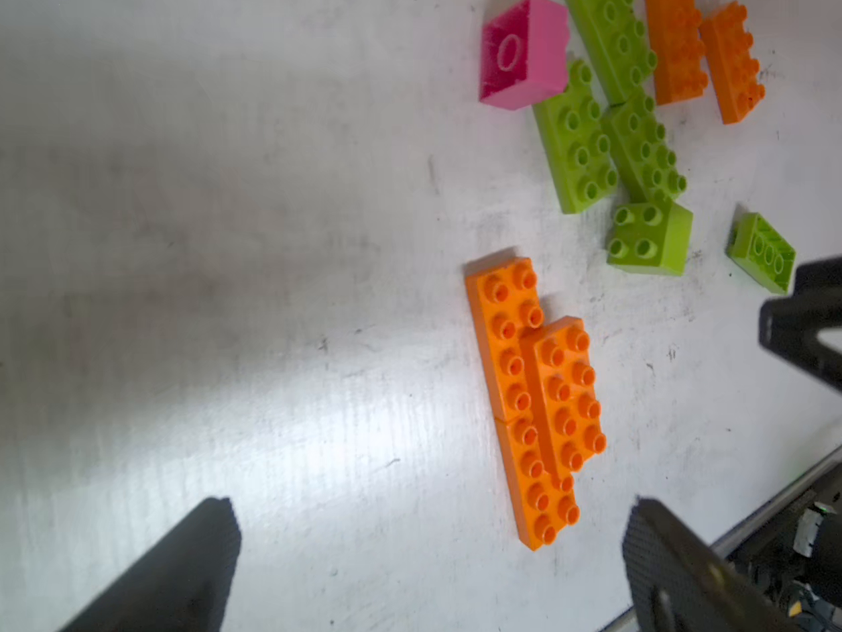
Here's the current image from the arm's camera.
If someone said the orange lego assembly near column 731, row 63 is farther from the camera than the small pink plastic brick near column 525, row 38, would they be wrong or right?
Right

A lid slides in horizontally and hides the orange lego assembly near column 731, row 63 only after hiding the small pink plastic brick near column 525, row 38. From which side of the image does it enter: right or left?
Left

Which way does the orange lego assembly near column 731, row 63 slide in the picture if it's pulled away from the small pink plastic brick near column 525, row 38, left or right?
Right

